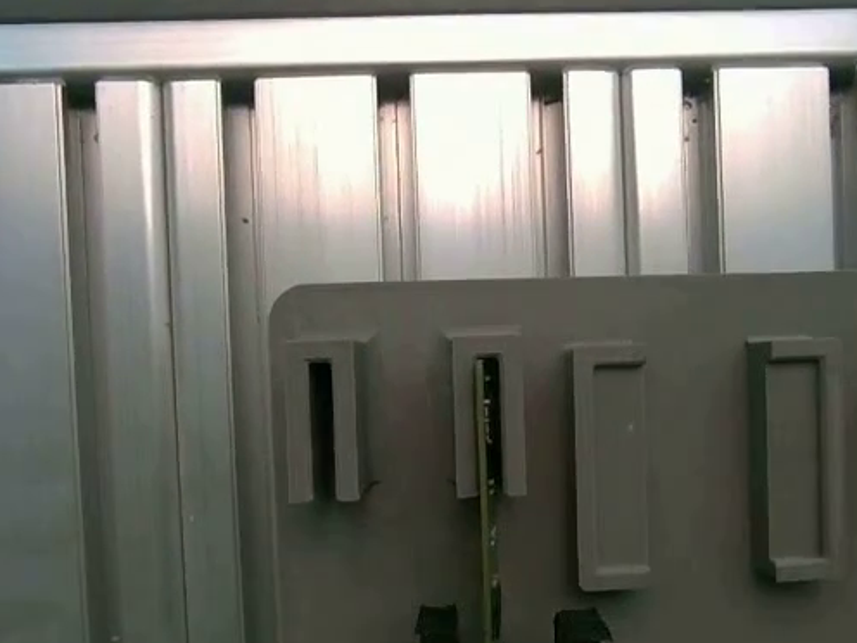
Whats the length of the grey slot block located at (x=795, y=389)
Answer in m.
0.058 m

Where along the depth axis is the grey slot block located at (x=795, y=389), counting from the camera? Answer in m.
0.164 m

